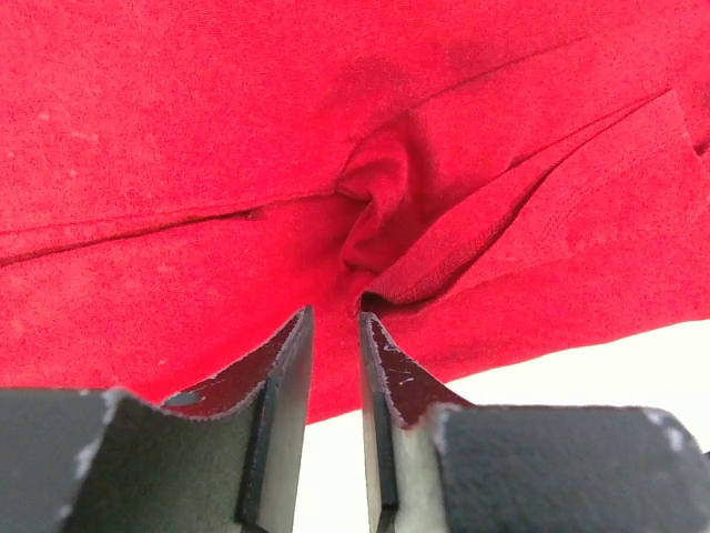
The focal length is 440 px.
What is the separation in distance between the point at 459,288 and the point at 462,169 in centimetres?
5.0

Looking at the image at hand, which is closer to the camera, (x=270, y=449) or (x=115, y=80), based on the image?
(x=270, y=449)

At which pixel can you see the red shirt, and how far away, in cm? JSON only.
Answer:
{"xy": [377, 212], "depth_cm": 16.9}

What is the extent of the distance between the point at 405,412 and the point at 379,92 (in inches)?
5.42

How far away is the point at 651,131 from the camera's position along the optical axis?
0.647 feet

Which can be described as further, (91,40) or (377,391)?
(91,40)

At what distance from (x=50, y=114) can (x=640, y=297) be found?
28.9 centimetres

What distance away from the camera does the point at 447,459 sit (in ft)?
0.109

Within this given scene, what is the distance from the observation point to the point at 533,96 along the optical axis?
0.585 feet

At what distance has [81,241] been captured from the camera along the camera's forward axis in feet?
0.542

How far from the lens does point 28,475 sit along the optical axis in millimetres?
30

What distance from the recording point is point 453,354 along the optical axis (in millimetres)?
225

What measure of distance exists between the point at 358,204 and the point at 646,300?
17.8 cm

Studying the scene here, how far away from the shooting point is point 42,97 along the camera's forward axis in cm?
15.1

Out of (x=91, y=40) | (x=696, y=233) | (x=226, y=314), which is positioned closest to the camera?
(x=91, y=40)

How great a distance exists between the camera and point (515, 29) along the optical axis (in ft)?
0.572

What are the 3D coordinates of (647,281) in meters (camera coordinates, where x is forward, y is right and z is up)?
(0.236, 0.161, -0.007)

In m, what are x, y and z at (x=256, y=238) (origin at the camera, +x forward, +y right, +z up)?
(0.171, -0.038, 0.012)
